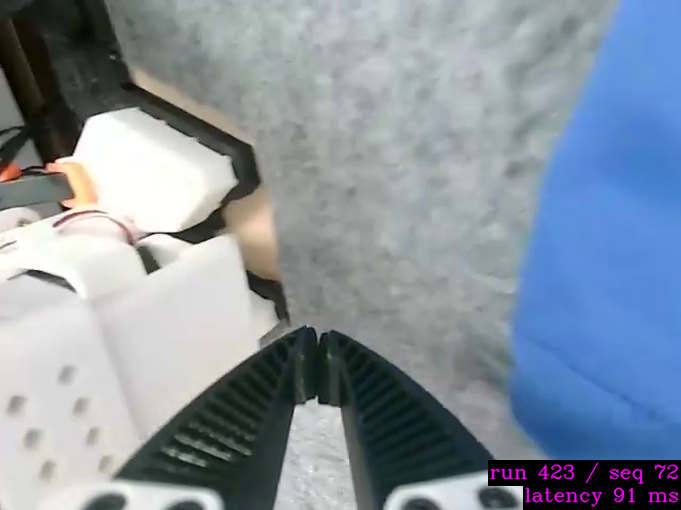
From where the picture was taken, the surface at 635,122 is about ten centimetres away.
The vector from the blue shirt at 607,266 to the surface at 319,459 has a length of fifteen centimetres.
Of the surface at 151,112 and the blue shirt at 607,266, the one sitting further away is the surface at 151,112.
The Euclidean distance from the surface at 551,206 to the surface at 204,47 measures eleven centimetres.
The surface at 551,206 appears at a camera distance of twelve centimetres.
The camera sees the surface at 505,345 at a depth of fourteen centimetres.
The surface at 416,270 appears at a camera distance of fourteen centimetres.
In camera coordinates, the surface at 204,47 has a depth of fifteen centimetres.
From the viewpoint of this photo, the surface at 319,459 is twenty-one centimetres away.
